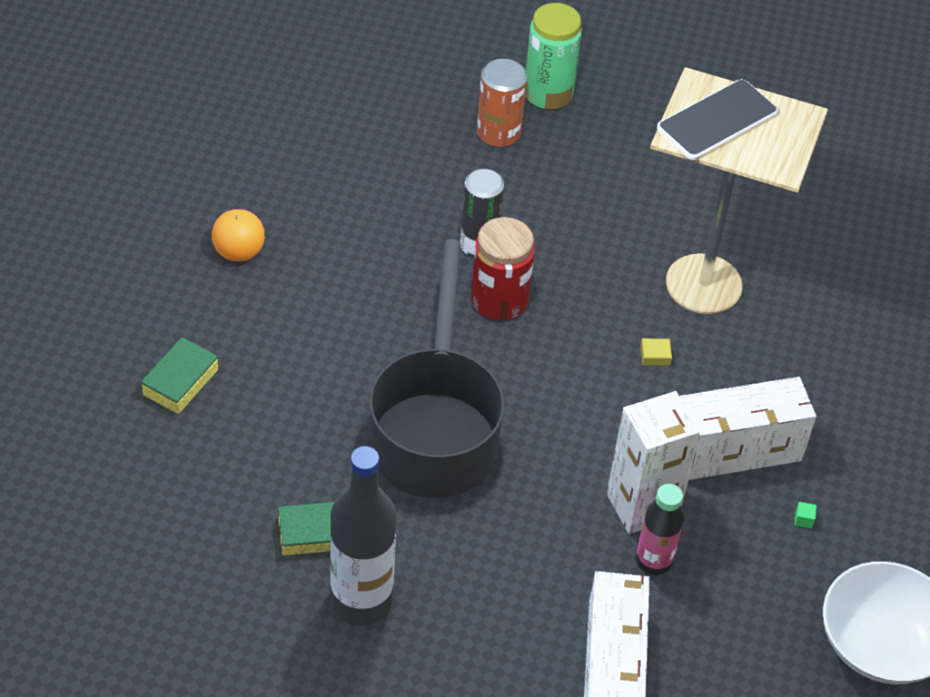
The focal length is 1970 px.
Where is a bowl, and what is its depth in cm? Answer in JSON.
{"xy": [881, 622], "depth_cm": 243.1}
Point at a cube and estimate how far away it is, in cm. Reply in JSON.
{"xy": [805, 515], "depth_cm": 250.2}
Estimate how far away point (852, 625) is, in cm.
242.4
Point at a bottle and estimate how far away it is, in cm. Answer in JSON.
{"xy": [362, 544], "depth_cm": 225.1}
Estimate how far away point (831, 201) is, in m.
2.87
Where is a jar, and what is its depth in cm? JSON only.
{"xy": [553, 55], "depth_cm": 286.4}
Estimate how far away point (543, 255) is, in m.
2.78
